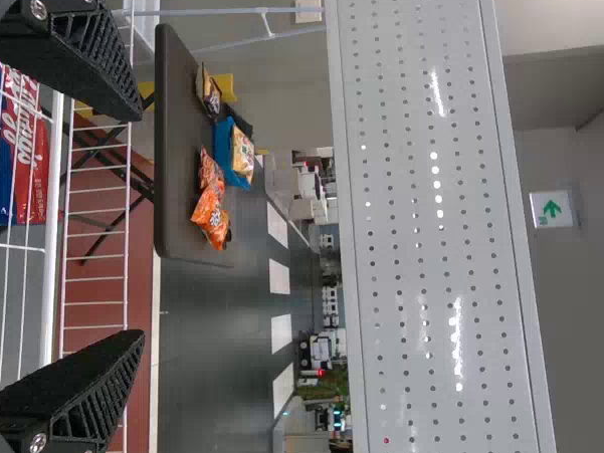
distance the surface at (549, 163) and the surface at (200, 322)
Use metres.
Approx. 2.833 metres.
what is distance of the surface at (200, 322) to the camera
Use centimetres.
Approx. 336.9 centimetres.
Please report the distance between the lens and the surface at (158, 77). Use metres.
Approx. 1.242 metres.
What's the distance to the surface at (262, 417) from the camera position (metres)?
Approx. 5.058 metres.
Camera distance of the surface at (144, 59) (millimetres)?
Approx. 1799 millimetres.
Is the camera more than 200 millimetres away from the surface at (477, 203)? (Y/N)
Y.
